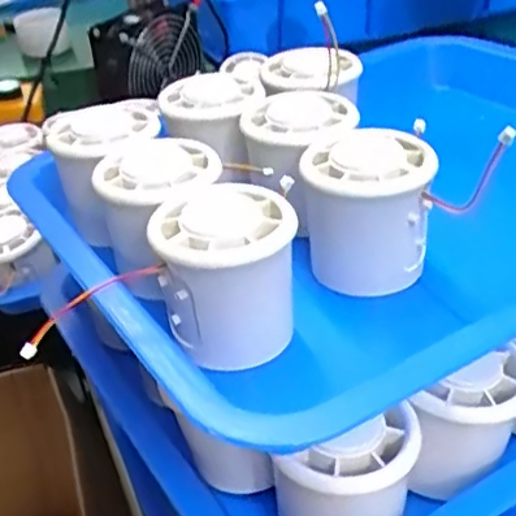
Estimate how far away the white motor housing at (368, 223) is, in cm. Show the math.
Edge pixels: (368, 128), (368, 297)
Real span ≈ 7.6 cm
Apparent span = 297 - 128 = 169 px
Focal length ≈ 740 px
Distance = focal length · real span / apparent span = 740 · 7.6 / 169 = 33.3 cm
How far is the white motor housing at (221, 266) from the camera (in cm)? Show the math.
Edge pixels: (222, 182), (221, 371)
Real span ≈ 7.7 cm
Apparent span = √((222 - 221)² + (371 - 182)²) = 189 px
Distance = focal length · real span / apparent span = 740 · 7.7 / 189 = 30.1 cm
